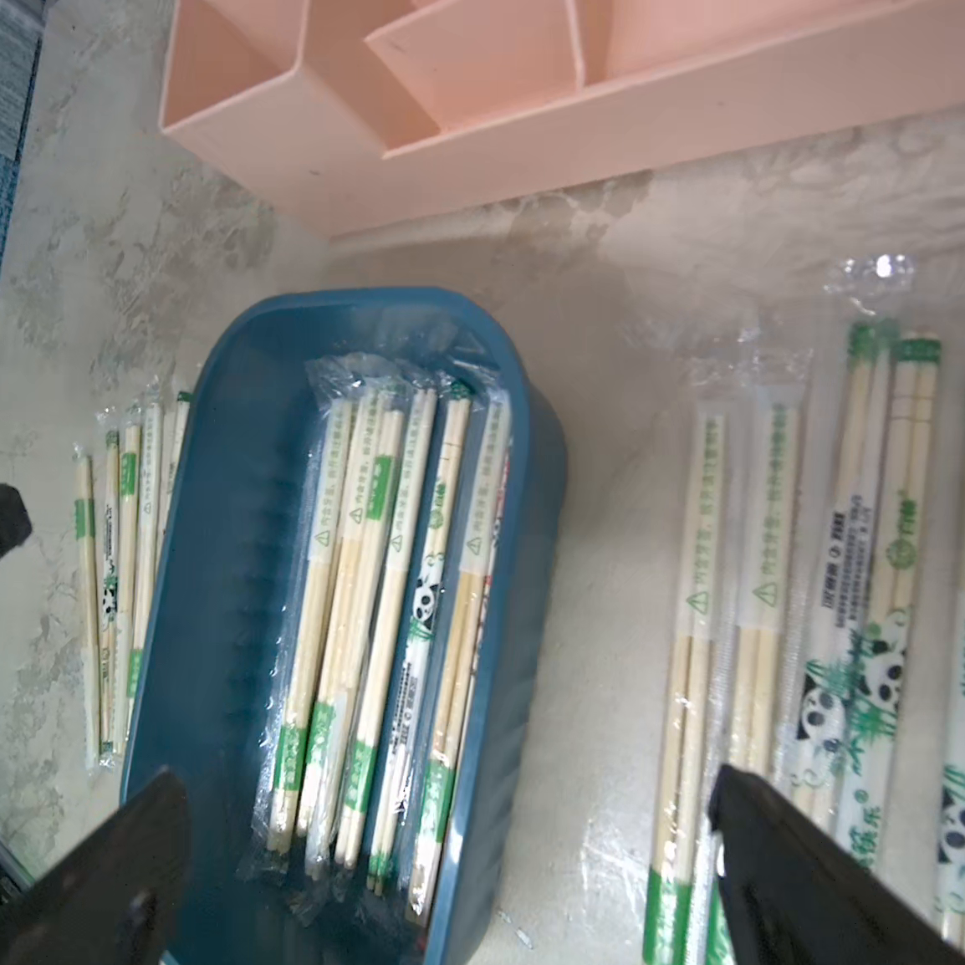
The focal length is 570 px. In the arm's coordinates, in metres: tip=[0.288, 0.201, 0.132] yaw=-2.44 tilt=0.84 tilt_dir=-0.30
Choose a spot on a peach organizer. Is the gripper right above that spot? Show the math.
Peach organizer: at (376, 113)
Going straight down, the gripper lands at: (635, 723)
Offset right in the picture ≈ -0.068 m
Offset up in the picture ≈ 0.209 m
Picture right, in the arm's axes = (cos(yaw), sin(yaw)) = (cos(-2.44), sin(-2.44)) = (-0.764, -0.645)
Picture up, in the arm's axes = (-sin(yaw), cos(yaw)) = (0.645, -0.764)
Move = offset right × picture right + offset up × picture up = -0.068 × (-0.764, -0.645) + 0.209 × (0.645, -0.764) = (0.187, -0.116) m
New position = tip + move = (0.288, 0.201) + (0.187, -0.116) = (0.475, 0.085) m
Length of the move = √(0.187² + (-0.116)²) = 0.220 m
Lined up (within 0.02 m)? 0.220 ≥ 0.02, so no
